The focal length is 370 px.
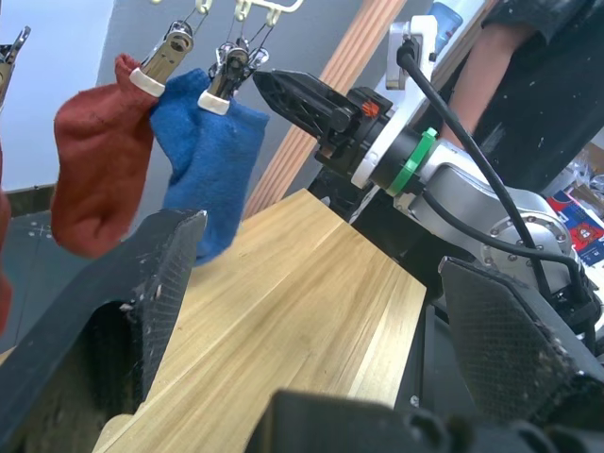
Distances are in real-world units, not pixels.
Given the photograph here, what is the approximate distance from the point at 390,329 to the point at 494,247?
240 millimetres

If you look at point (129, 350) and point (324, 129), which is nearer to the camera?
point (129, 350)

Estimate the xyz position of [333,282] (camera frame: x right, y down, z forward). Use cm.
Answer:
(4.1, 7.8, 48.7)

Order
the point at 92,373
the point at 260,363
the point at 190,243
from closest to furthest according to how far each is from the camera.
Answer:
1. the point at 92,373
2. the point at 190,243
3. the point at 260,363

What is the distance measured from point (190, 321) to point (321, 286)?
0.179 m

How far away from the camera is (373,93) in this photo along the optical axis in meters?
0.254

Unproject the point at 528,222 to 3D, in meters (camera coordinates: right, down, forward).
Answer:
(0.147, 0.000, 0.239)

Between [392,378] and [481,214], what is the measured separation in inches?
8.88

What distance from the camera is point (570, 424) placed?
5.8cm

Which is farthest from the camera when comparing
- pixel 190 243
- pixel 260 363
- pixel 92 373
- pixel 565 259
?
pixel 260 363

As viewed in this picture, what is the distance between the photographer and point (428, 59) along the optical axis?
23.0cm

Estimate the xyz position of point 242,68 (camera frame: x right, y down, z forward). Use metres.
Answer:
(-0.038, -0.096, 0.231)

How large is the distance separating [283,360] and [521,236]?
0.237 meters

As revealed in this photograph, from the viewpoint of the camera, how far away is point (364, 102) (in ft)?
0.823

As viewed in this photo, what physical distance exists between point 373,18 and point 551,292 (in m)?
0.420

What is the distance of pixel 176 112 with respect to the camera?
0.258 m

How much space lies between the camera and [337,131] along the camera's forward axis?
24.9 centimetres

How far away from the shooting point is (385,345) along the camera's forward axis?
1.401 ft

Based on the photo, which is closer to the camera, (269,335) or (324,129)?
(324,129)

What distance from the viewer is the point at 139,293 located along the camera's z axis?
0.198 ft

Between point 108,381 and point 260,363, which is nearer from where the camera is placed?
point 108,381

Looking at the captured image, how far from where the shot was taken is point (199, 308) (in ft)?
1.210

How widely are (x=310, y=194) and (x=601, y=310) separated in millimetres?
450
